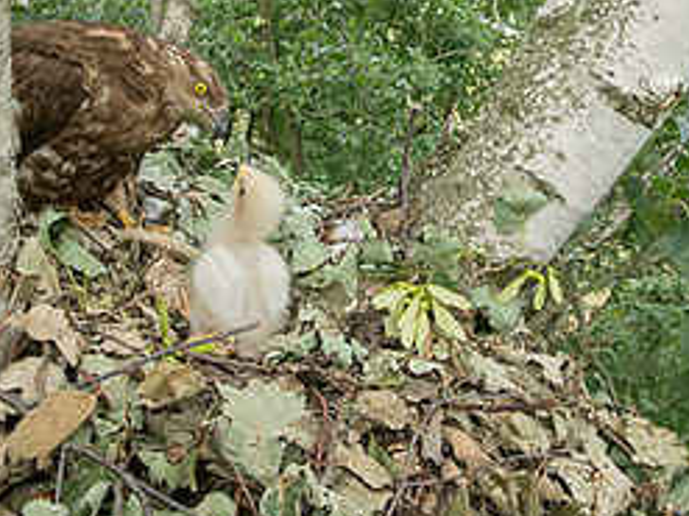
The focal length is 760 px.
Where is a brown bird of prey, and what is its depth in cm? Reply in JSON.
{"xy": [101, 107], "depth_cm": 108.6}
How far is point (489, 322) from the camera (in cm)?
81.9
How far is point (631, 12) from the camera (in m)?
0.80
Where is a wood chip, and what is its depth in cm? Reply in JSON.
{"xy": [48, 425], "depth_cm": 53.1}
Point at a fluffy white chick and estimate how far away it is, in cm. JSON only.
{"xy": [244, 266], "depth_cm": 78.4}
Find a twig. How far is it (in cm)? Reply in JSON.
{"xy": [163, 355], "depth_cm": 58.5}
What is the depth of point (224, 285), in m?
0.76
